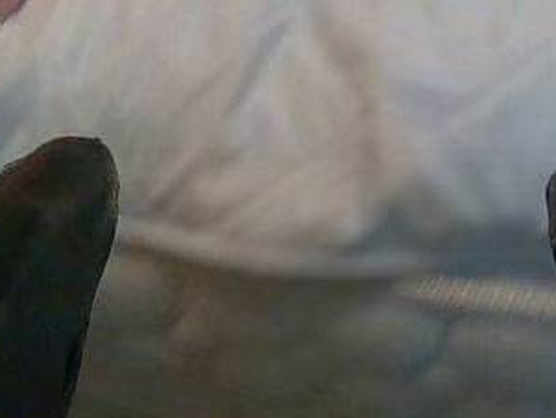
Which object lies further away from the lens, the point at (x=72, y=182) or the point at (x=74, y=4)?
1: the point at (x=72, y=182)
2: the point at (x=74, y=4)
2
Which object lies further away from the lens, the point at (x=211, y=296) or the point at (x=261, y=391)?
1: the point at (x=261, y=391)
2: the point at (x=211, y=296)
1
Which object lies further away from the lens, the point at (x=290, y=326) or the point at (x=326, y=135)?
1: the point at (x=326, y=135)
2: the point at (x=290, y=326)
2
please estimate depth for the point at (x=279, y=39)
1: 24.3 cm
2: 39.2 cm
2
Quick check: how far is the point at (x=290, y=326) from the point at (x=72, y=182)?
1: 67.1 cm
2: 20.8 cm
3: 37.4 cm
3
What distance separates the point at (x=261, y=391) from the point at (x=211, y=296)?
1: 6.0 cm
2: 17.5 cm
3: 3.6 cm
4: 10.3 cm
4
